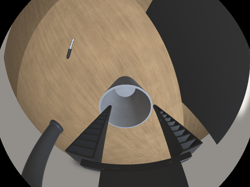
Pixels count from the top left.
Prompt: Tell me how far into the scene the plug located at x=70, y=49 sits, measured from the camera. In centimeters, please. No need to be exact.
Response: 17 centimeters

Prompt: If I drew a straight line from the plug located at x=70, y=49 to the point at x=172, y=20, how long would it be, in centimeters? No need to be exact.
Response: 68 centimeters

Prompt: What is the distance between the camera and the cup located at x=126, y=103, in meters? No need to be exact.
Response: 0.21 meters

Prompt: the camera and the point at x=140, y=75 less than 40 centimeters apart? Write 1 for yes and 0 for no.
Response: 1

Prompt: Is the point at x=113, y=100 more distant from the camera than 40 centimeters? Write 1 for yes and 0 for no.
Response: 0

